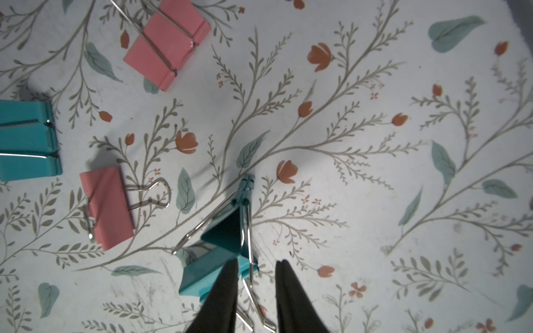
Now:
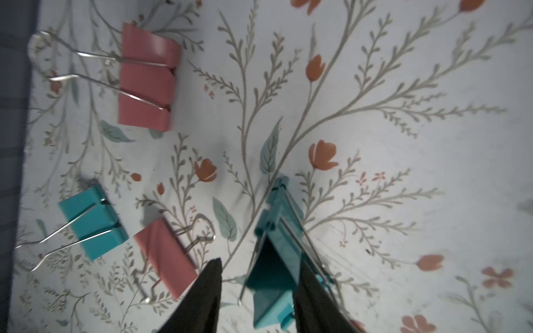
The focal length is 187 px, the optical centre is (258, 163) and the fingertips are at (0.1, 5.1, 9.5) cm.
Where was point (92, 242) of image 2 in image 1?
[12, 160]
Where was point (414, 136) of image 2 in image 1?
[345, 183]
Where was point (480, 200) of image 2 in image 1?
[365, 238]
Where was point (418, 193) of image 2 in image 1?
[335, 221]
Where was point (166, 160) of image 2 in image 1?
[150, 116]
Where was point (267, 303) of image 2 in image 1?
[194, 277]
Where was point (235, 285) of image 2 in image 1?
[169, 255]
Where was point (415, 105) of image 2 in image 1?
[353, 164]
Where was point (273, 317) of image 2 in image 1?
[195, 290]
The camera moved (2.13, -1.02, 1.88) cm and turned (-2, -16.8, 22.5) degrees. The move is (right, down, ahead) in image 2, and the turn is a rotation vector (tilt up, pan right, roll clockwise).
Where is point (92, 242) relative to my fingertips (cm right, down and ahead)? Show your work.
In image 1: (12, 160)
Lens distortion: small
With the camera's turn undone = (12, 160) rotated by (2, 16.8, -22.5) degrees = (133, 217)
Shift in x = 133 − 92 = 41 px
Pixels from centre = 133 − 258 = -125 px
Depth = (focal length × move right − pixels from centre × move ahead) / shift = (187 × 2.13 − (-125) × 1.88) / 41 = (398.31 − (-235)) / 41 = 633.31 / 41 = 15.4 cm
Right of the camera ≈ -13.7 cm
Down from the camera ≈ 6.1 cm
From the fingertips = (right, down, depth) − fingertips = (-13.7, 6.1, 15.4) − (0.1, 5.1, 9.5) = (-13.8, 1.0, 5.9) cm
Between the fingers? no
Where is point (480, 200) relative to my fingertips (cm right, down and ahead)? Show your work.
In image 1: (365, 238)
Lens distortion: small, but non-square pixels can throw off triangulation
Estimated depth ≈ 8.5 cm
Right of the camera = (x − centre x) × depth / focal length = (480 − 258) × 8.5 / 187 = 10.1 cm
Down from the camera = (y − centre y) × depth / focal length = (200 − 163) × 8.5 / 187 = 1.7 cm
From the fingertips = (right, down, depth) − fingertips = (10.1, 1.7, 8.5) − (0.1, 5.1, 9.5) = (10.0, -3.4, -1.0) cm
Between the fingers? no
